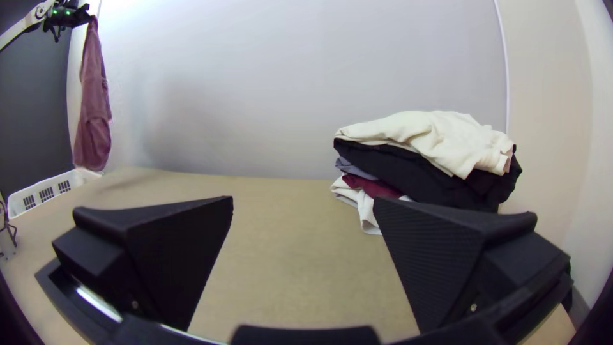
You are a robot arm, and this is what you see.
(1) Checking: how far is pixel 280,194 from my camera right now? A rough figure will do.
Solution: approx. 494 millimetres
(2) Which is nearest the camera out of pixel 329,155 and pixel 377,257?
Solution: pixel 377,257
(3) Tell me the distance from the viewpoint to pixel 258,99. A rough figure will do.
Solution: approx. 649 millimetres
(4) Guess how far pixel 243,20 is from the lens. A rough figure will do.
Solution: approx. 590 millimetres
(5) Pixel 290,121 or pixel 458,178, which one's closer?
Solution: pixel 458,178
